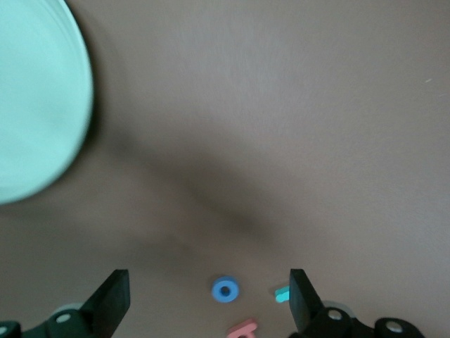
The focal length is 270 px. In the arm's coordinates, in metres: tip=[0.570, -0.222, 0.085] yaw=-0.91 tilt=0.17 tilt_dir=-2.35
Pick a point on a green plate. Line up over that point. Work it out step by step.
Green plate: pixel (46, 74)
Where the gripper would land: (213, 213)
Offset right in the picture ≈ -0.131 m
Offset up in the picture ≈ 0.125 m
Picture right, in the arm's axes = (cos(yaw), sin(yaw)) = (cos(-0.91), sin(-0.91)) = (0.614, -0.790)
Picture up, in the arm's axes = (-sin(yaw), cos(yaw)) = (0.790, 0.614)
Move = offset right * picture right + offset up * picture up = -0.131 * (0.614, -0.790) + 0.125 * (0.790, 0.614) = (0.018, 0.180) m
New position = tip + move = (0.570, -0.222) + (0.018, 0.180) = (0.588, -0.042) m
Length of the move = sqrt(0.018^2 + 0.180^2) = 0.181 m
Lined up to begin with (within 0.02 m)? 0.181 >= 0.02, so no
